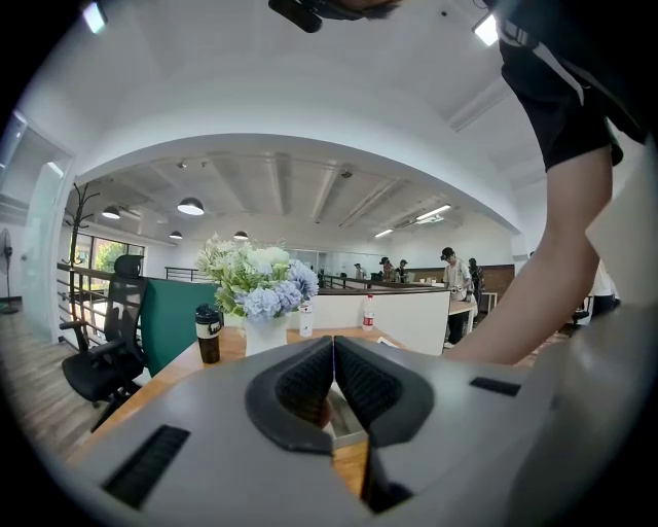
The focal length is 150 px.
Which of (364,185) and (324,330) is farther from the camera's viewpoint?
(364,185)

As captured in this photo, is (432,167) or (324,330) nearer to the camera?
(324,330)

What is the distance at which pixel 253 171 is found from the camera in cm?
324.5

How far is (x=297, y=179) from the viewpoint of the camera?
3.71 metres

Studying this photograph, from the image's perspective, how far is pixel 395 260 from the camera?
5.77 metres

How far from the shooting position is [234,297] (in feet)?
0.61

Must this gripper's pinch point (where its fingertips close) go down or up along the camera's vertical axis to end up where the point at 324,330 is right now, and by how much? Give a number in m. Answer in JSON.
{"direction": "down", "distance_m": 0.354}

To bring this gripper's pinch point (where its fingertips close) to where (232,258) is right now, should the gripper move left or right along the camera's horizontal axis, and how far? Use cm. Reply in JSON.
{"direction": "left", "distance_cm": 13.4}

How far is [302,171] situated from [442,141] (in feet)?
9.62

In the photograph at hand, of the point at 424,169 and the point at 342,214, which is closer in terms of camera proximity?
the point at 424,169

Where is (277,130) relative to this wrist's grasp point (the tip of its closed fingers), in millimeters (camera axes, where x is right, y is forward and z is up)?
(-409, 848, 1079)

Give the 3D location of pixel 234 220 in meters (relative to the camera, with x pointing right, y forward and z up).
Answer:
(-3.380, 5.004, 1.484)

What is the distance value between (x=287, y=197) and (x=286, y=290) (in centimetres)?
502.7

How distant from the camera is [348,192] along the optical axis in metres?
4.22

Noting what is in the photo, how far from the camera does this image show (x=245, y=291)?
0.619ft

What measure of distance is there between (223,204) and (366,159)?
5346mm

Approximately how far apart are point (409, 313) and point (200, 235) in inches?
259.14

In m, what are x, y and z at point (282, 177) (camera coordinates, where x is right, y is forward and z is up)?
(-1.182, 3.578, 2.149)

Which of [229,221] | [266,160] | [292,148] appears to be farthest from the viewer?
[229,221]

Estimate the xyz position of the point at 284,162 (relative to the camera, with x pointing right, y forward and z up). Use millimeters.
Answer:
(-979, 3009, 2203)

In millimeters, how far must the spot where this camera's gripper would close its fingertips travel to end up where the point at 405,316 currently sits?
1146

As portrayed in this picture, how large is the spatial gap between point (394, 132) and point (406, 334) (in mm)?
1873

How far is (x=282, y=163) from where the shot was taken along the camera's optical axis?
9.974 ft

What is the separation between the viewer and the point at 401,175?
137.6 centimetres

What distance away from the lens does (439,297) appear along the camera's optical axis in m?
1.14

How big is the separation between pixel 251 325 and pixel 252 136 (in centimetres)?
138.5

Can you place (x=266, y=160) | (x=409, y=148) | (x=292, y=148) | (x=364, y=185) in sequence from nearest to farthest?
(x=292, y=148)
(x=409, y=148)
(x=266, y=160)
(x=364, y=185)
